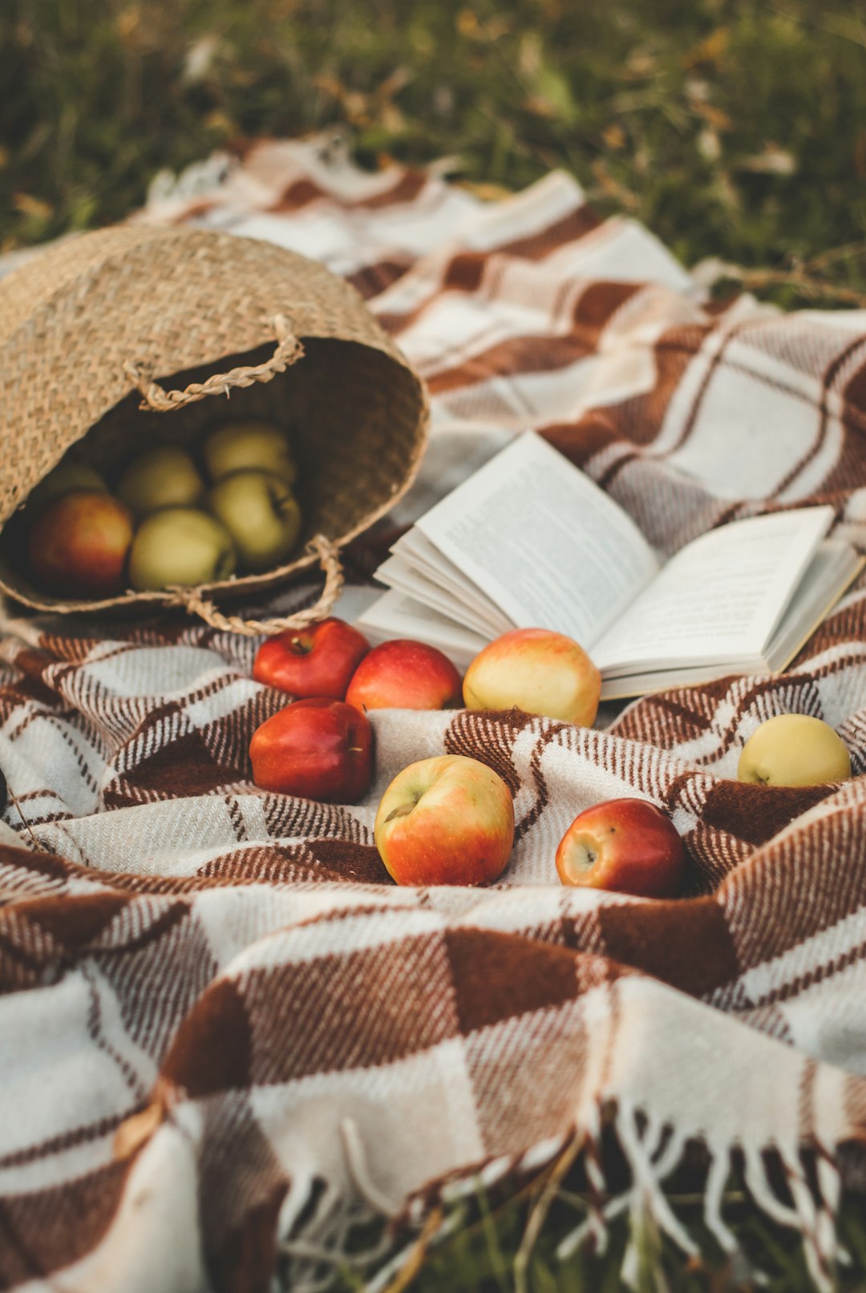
Query: Let me know the depth of the yellow apple at <534, 676>.
Result: 99.7 cm
Query: Estimate the true distance between the point at <730, 474> and the yellow-green apple at <446, 822>.
Result: 50.0 cm
Query: In this image, is the book page at <543, 541> over 150 cm away from the camera?
Result: nope
